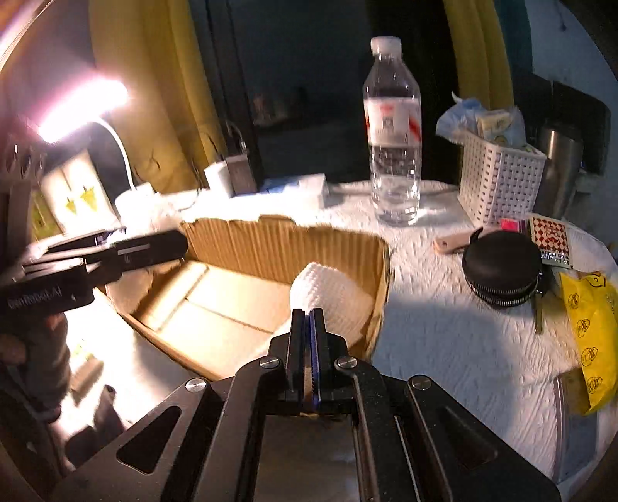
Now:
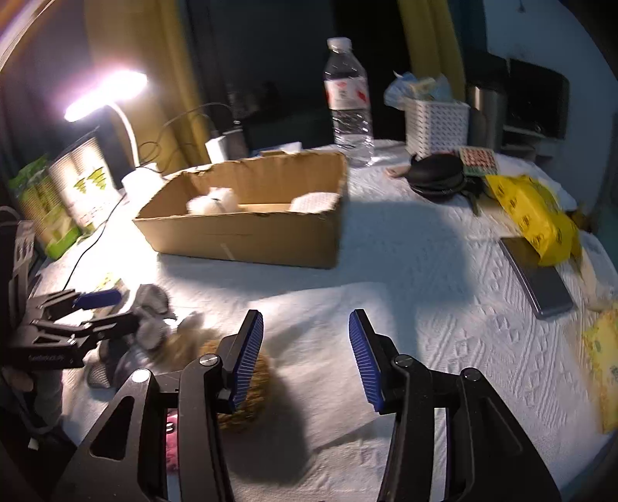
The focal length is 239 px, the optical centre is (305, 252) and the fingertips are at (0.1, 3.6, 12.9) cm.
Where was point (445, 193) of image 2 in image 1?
[511, 303]
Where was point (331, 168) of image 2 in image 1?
[361, 259]
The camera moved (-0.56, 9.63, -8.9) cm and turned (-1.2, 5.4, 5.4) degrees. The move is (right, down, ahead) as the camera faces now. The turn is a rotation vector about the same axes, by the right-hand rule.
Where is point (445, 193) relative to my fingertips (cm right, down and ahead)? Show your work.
Match in image 1: (511, 303)
Lens distortion: too large to triangulate
Depth by eye ~ 25.0 cm
Right of the camera ~ 17.1 cm
Down from the camera ~ -7.2 cm
From the fingertips = (right, down, depth) - fingertips = (17.1, -7.2, 25.0) - (0.1, 3.6, 12.9) = (17.0, -10.8, 12.1) cm
Would the fingertips close on that exact spot? no
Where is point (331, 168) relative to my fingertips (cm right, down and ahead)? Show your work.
Match in image 1: (361, 259)
Lens distortion: small
Without the rotation = (361, 259) rotated by (1.2, -5.4, -5.4) degrees = (338, 250)
Parallax in y = 250 - 168 = 82 px
Pixels from centre = 250 - 252 = -2 px
Depth = (focal length * move down - pixels from centre * move ahead) / parallax = (239 * 9.63 - (-2) * (-8.9)) / 82 = (2301.57 - 17.8) / 82 = 2283.77 / 82 = 27.9 cm
Right of the camera ~ 3.1 cm
Down from the camera ~ -10.2 cm
From the fingertips = (right, down, depth) - fingertips = (3.1, -10.2, 27.9) - (0.1, 3.6, 12.9) = (3.0, -13.8, 15.0) cm
Would the fingertips close on that exact spot? no
